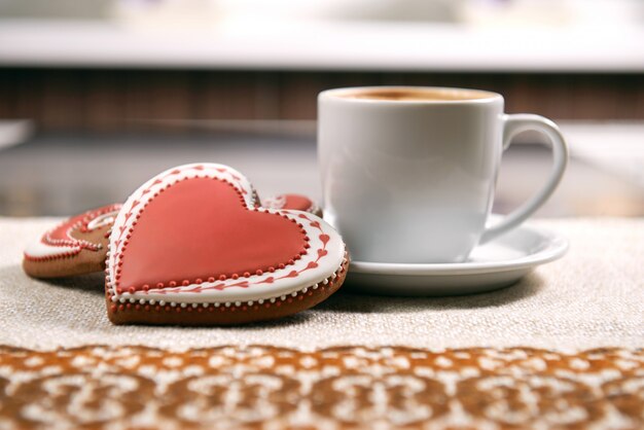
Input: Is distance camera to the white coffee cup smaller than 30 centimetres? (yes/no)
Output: no
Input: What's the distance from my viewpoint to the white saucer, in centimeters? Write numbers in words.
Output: fifty centimetres
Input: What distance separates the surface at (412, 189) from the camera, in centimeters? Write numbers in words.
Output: fifty-one centimetres
